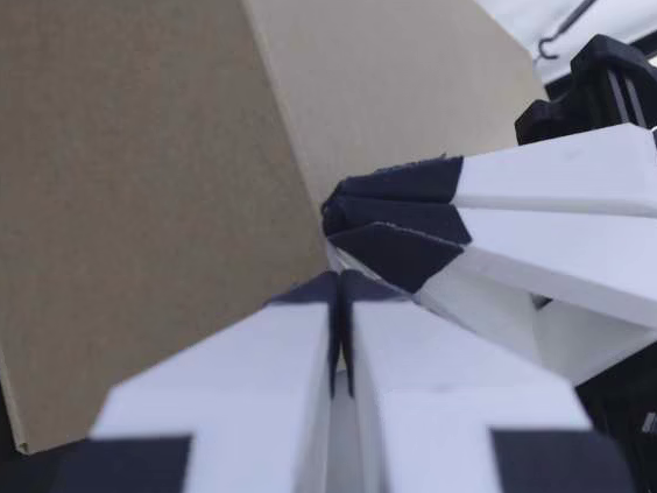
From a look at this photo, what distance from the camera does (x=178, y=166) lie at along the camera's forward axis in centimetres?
18.8

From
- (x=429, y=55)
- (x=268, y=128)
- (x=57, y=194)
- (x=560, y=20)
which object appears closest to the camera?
(x=268, y=128)

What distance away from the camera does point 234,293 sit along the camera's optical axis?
0.18 metres

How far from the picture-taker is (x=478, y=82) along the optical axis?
36.0 cm

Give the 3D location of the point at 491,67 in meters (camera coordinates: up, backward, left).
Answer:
(0.098, -0.402, -0.088)

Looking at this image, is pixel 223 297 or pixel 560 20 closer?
pixel 223 297

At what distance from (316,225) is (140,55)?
73mm

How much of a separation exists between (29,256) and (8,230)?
0.01 meters

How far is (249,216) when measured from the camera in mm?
175

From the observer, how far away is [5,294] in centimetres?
22.2

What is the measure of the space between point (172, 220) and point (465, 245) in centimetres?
8.3

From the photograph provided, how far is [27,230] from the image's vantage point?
0.714ft

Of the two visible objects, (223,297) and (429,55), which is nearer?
(223,297)

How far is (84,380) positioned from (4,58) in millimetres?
102

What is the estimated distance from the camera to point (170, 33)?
19.3 centimetres

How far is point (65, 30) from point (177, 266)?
0.08 m

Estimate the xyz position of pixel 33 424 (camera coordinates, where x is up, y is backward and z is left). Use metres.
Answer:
(-0.051, -0.214, 0.084)

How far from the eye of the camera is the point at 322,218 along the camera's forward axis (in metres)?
0.17

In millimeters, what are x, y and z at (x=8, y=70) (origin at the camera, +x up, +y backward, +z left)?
(53, -227, 96)

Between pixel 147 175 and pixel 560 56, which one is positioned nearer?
pixel 147 175

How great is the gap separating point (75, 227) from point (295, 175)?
7.3 centimetres

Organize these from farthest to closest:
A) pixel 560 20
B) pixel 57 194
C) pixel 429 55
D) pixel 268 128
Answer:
1. pixel 560 20
2. pixel 429 55
3. pixel 57 194
4. pixel 268 128

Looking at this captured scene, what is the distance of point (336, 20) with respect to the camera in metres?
0.22
